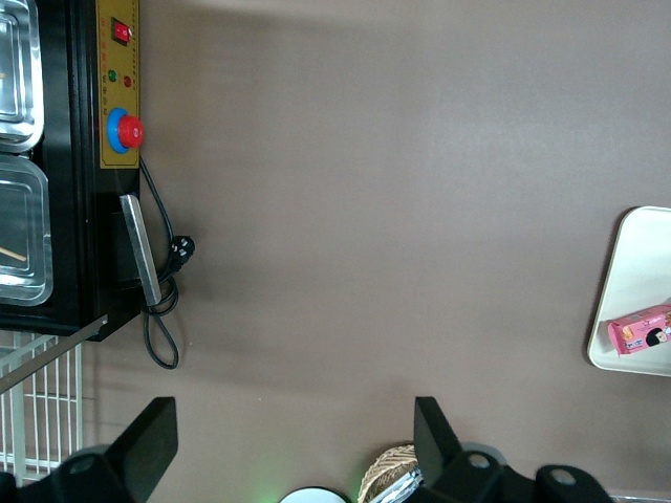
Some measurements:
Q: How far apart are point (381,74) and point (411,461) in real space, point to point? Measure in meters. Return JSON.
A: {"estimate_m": 0.591}
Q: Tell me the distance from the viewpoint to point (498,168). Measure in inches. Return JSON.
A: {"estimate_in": 22.8}
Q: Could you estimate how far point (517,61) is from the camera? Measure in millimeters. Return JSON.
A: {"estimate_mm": 547}
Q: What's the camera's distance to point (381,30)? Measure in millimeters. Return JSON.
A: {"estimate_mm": 549}
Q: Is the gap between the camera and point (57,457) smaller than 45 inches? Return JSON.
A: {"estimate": true}
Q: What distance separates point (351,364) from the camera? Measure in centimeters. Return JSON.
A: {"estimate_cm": 65.5}
